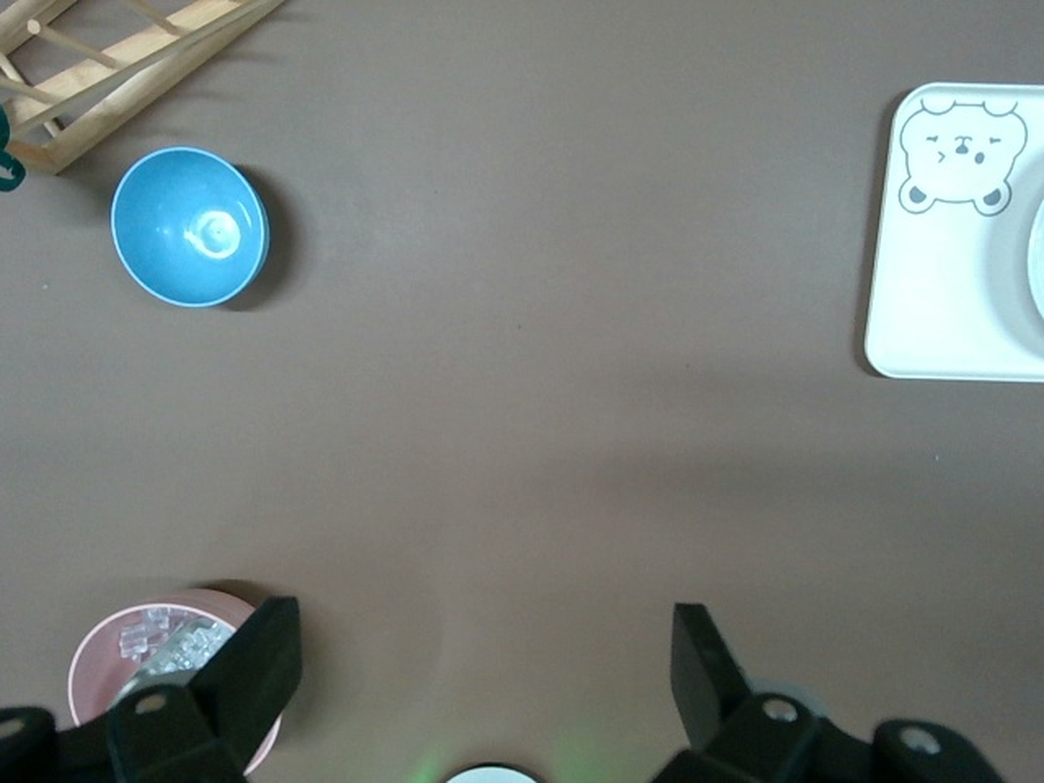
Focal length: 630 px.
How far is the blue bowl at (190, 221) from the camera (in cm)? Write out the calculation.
Actual size ≈ 13.4 cm
Edges: (136, 279), (241, 174)
Apparent size = √((241 − 136)² + (279 − 174)²) = 148 px
Depth = focal length × actual size / apparent size = 630 × 13.4 / 148 = 57.0 cm
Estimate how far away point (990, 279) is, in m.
0.60
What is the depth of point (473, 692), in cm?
67.8
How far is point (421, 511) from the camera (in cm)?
64.3
